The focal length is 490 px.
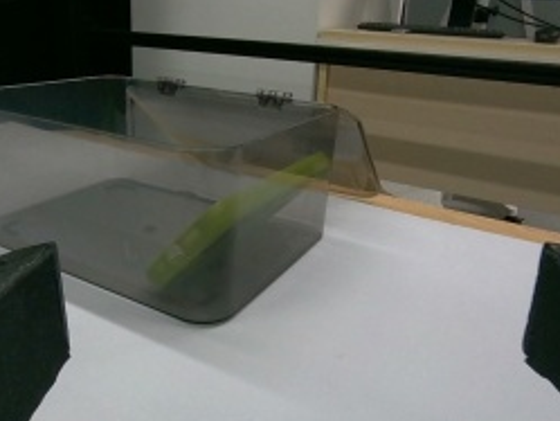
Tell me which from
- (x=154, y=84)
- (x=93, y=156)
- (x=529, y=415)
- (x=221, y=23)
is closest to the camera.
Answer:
(x=529, y=415)

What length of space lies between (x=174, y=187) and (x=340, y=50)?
0.996 meters

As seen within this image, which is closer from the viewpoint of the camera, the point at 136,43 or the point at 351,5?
the point at 136,43

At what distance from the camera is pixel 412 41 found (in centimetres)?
134.7

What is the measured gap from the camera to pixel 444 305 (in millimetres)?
298

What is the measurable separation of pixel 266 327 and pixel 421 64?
0.953 meters

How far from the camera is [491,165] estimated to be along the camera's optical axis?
137.7 centimetres

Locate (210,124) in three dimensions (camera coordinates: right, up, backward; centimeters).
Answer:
(-6.0, 7.3, -41.8)

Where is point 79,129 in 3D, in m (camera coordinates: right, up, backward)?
(-0.105, 0.043, -0.252)

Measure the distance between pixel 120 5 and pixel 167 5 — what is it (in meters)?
0.213

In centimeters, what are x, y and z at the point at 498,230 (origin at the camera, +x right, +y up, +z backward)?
(20.3, -1.9, -46.8)

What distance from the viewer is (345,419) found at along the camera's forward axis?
0.666ft

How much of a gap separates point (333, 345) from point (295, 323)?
0.027 meters

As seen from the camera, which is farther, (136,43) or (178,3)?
(178,3)

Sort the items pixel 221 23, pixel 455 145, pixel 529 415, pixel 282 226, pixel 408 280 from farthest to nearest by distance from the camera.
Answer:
pixel 221 23 > pixel 455 145 > pixel 408 280 > pixel 282 226 > pixel 529 415

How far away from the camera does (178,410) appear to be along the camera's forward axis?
200 mm

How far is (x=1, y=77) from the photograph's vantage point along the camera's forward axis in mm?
1447

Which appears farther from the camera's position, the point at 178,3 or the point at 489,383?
the point at 178,3

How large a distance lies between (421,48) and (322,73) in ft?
1.001

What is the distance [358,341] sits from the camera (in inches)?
10.11

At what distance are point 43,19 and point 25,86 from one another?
137.2 centimetres

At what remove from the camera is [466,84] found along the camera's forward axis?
1338 mm

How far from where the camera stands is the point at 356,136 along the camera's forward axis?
39.8 cm
